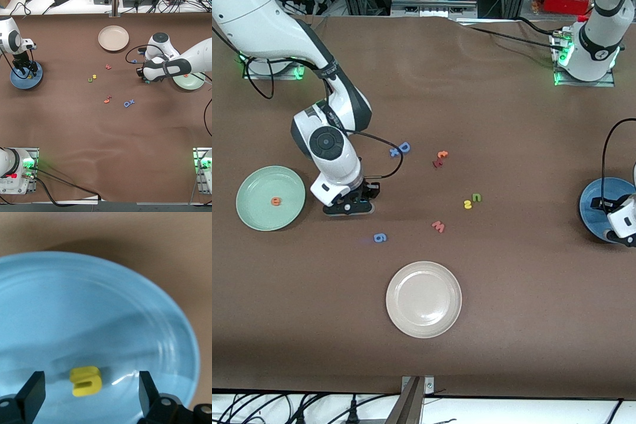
**In the wrist cam, what up/down offset separates the end effector's pointing axis from the blue plate at (x=14, y=309)?**
5.9 cm up

**distance left right from fingers to the blue plate at (x=14, y=309)?**
5.0 cm left

**Depth reading at the blue plate at (x=14, y=309)?**
Around 13.5 cm

